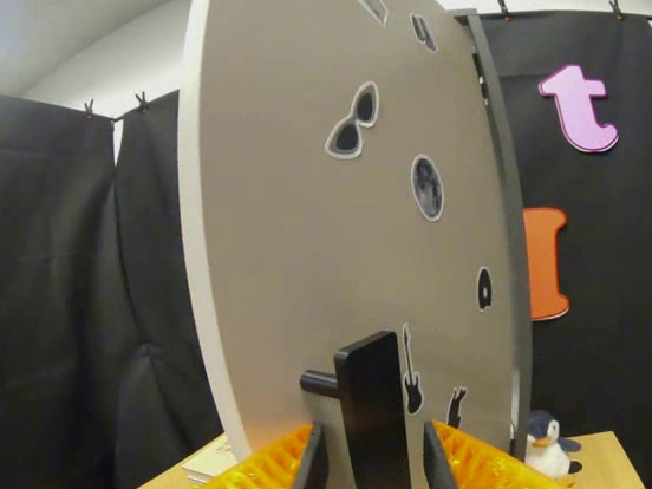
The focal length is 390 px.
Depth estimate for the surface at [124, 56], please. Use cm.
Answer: About 157.4cm
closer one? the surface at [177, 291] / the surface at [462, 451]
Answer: The surface at [462, 451]
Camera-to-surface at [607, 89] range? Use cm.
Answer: About 74.4cm
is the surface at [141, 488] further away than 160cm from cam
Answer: No
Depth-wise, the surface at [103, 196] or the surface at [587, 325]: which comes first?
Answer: The surface at [587, 325]
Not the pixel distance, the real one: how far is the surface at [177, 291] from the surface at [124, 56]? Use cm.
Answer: About 146.3cm
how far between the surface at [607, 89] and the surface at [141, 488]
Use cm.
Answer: About 166.6cm
